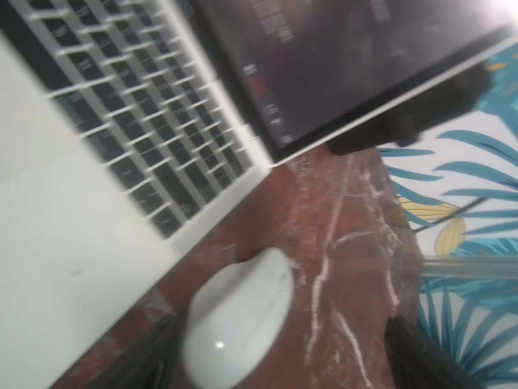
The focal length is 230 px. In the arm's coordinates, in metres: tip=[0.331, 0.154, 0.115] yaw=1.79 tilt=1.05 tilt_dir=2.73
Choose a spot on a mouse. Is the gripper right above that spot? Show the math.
Mouse: at (239, 308)
Going straight down, the gripper lands at: (180, 304)
Error right in the picture ≈ 0.032 m
Error up in the picture ≈ -0.003 m
Picture right, in the arm's axes = (cos(yaw), sin(yaw)) = (cos(1.79), sin(1.79)) = (-0.217, 0.976)
Picture up, in the arm's axes = (-sin(yaw), cos(yaw)) = (-0.976, -0.217)
Move = error right × picture right + error up × picture up = 0.032 × (-0.217, 0.976) + (-0.003) × (-0.976, -0.217) = (-0.004, 0.032) m
Target = tip + move = (0.331, 0.154) + (-0.004, 0.032) = (0.327, 0.186) m
Length of the move = √((-0.004)² + 0.032²) = 0.032 m
Lined up (within 0.02 m)? 0.032 ≥ 0.02, so no
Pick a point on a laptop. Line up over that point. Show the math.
Laptop: at (138, 106)
Going straight down, the gripper lands at: (180, 304)
Error right in the picture ≈ -0.053 m
Error up in the picture ≈ 0.122 m
Picture right, in the arm's axes = (cos(yaw), sin(yaw)) = (cos(1.79), sin(1.79)) = (-0.217, 0.976)
Picture up, in the arm's axes = (-sin(yaw), cos(yaw)) = (-0.976, -0.217)
Move = error right × picture right + error up × picture up = -0.053 × (-0.217, 0.976) + 0.122 × (-0.976, -0.217) = (-0.108, -0.078) m
Target = tip + move = (0.331, 0.154) + (-0.108, -0.078) = (0.223, 0.076) m
Length of the move = √((-0.108)² + (-0.078)²) = 0.133 m
Lined up already (within 0.02 m)? 0.133 ≥ 0.02, so no
